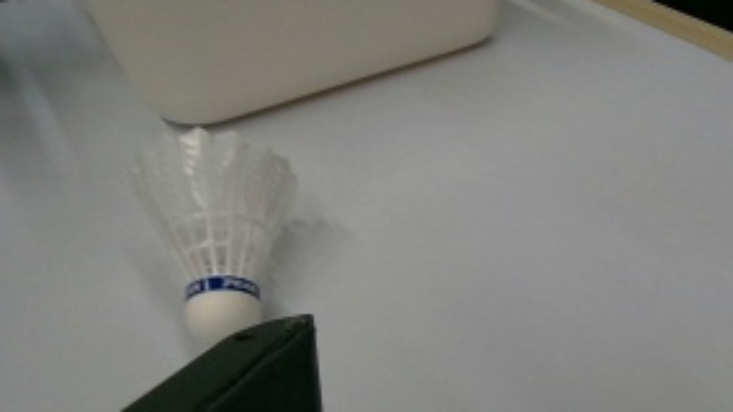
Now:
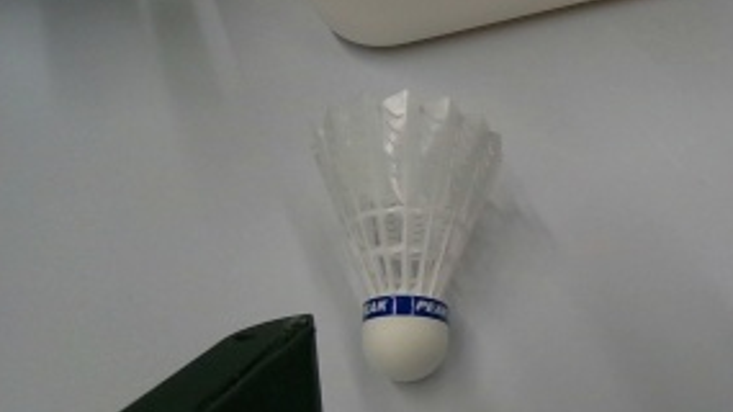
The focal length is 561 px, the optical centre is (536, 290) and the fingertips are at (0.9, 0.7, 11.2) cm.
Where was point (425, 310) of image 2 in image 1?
[234, 286]
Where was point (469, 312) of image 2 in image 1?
[284, 298]
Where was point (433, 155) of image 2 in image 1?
[227, 173]
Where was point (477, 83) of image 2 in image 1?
[288, 141]
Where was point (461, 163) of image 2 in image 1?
[253, 178]
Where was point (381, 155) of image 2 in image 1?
[183, 176]
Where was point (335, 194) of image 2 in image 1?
[152, 214]
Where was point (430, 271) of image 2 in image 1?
[237, 258]
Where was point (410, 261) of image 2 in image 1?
[217, 251]
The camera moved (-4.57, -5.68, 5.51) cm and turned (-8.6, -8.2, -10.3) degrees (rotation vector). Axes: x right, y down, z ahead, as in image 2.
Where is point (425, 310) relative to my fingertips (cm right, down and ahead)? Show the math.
Match in image 1: (234, 286)
Lens distortion: small
Corrected for the turn = (234, 286) rotated by (8.6, 8.2, 10.3) degrees = (339, 159)
Parallax in y = 159 - 310 = -151 px
Pixels from centre = 159 - 290 = -131 px
Depth = (focal length * move down - pixels from centre * move ahead) / parallax = (561 * (-5.68) - (-131) * 5.51) / (-151) = (-3186.48 - (-721.81)) / (-151) = -2464.67 / (-151) = 16.3 cm
Right of the camera = (x - centre x) * depth / focal length = (425 - 536) * 16.3 / 561 = -3.2 cm
Down from the camera = (y - centre y) * depth / focal length = (310 - 290) * 16.3 / 561 = 0.6 cm
Offset = (right, down, depth) - fingertips = (-3.2, 0.6, 16.3) - (0.9, 0.7, 11.2) = (-4.1, -0.1, 5.1) cm
Would closing now pinch that exact spot? no
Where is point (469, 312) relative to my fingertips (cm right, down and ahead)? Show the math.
Match in image 1: (284, 298)
Lens distortion: small
Corrected for the turn = (284, 298) rotated by (8.6, 8.2, 10.3) degrees = (382, 179)
Parallax in y = 179 - 312 = -133 px
Pixels from centre = 179 - 290 = -111 px
Depth = (focal length * move down - pixels from centre * move ahead) / parallax = (561 * (-5.68) - (-111) * 5.51) / (-133) = (-3186.48 - (-611.61)) / (-133) = -2574.87 / (-133) = 19.4 cm
Right of the camera = (x - centre x) * depth / focal length = (469 - 536) * 19.4 / 561 = -2.3 cm
Down from the camera = (y - centre y) * depth / focal length = (312 - 290) * 19.4 / 561 = 0.8 cm
Offset = (right, down, depth) - fingertips = (-2.3, 0.8, 19.4) - (0.9, 0.7, 11.2) = (-3.2, 0.1, 8.2) cm
Would closing now pinch that exact spot? no
